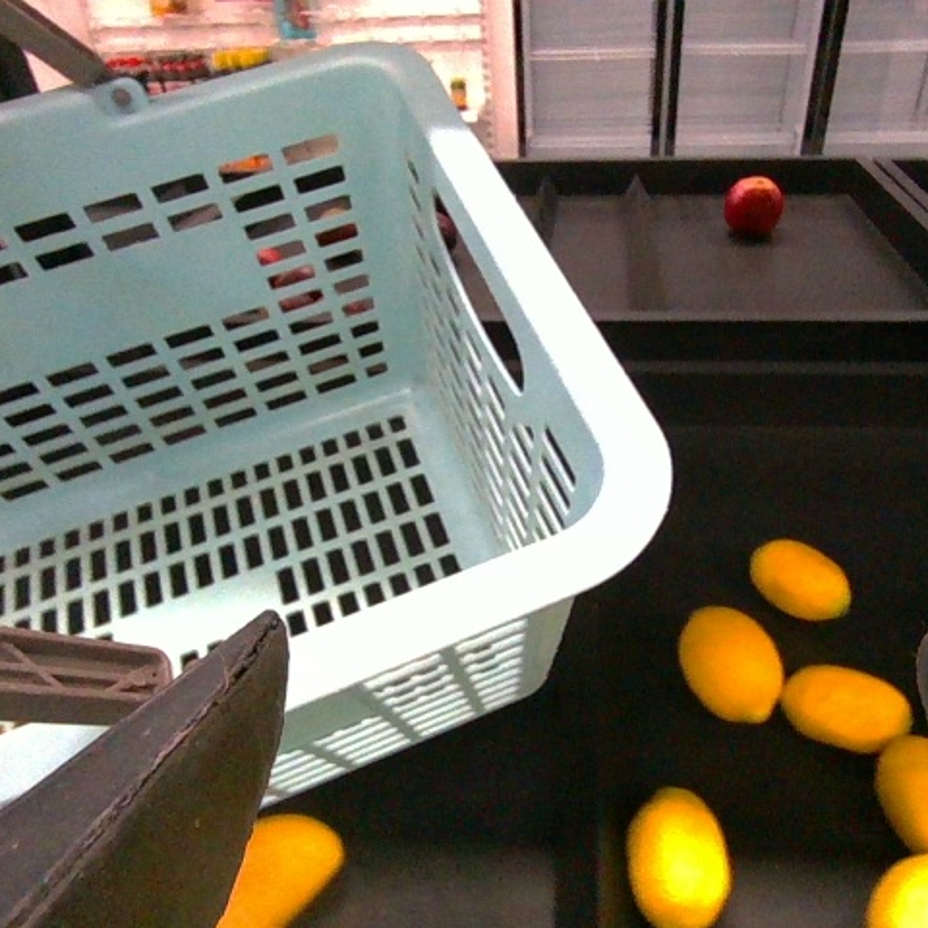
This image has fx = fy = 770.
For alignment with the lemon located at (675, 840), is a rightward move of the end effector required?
yes
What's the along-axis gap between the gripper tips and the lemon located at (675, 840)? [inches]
7.2
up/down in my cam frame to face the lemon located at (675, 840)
down
